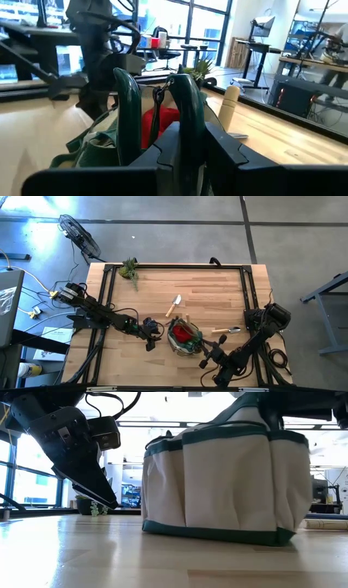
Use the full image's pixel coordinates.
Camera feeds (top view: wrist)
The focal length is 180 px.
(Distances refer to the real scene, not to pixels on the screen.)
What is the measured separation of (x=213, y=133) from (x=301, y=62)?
352.0 centimetres

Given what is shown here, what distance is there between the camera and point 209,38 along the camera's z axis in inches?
206.30

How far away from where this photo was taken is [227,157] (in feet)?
0.213

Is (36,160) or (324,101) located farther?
(324,101)

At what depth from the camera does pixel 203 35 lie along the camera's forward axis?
5122mm

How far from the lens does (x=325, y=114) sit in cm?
280.7

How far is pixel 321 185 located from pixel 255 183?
0.015 m

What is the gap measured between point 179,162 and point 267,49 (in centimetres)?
381.2

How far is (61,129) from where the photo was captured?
0.367m

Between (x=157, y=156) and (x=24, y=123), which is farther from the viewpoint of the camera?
(x=24, y=123)

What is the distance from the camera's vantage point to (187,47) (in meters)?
3.162

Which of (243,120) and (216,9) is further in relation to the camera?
(216,9)

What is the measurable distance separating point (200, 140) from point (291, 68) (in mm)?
3851

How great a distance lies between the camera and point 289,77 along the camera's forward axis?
3.039m

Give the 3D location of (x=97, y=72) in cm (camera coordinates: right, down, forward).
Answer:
(-13.8, -4.4, 30.2)

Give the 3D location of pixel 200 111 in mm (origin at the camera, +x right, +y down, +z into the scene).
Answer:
(12, 7, 94)

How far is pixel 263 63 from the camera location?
3524 mm
